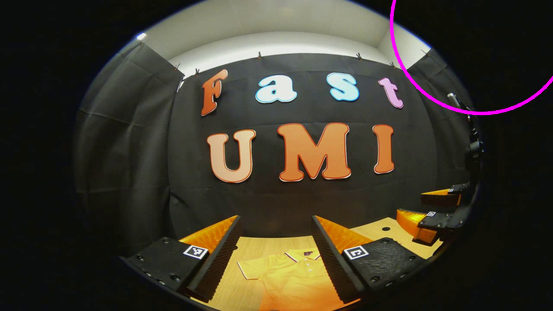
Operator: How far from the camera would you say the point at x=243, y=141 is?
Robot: The camera depth at the point at x=243, y=141 is 694 mm.
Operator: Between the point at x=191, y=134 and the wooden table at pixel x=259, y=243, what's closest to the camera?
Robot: Weighing the point at x=191, y=134 against the wooden table at pixel x=259, y=243 for camera distance, the nearer is the wooden table at pixel x=259, y=243.
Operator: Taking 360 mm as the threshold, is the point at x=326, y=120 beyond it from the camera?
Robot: Yes.
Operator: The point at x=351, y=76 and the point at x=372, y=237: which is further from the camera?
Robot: Between the point at x=351, y=76 and the point at x=372, y=237, the greater distance from the camera belongs to the point at x=351, y=76.
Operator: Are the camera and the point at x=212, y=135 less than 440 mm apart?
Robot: No.
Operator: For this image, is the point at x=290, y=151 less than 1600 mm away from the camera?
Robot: Yes.
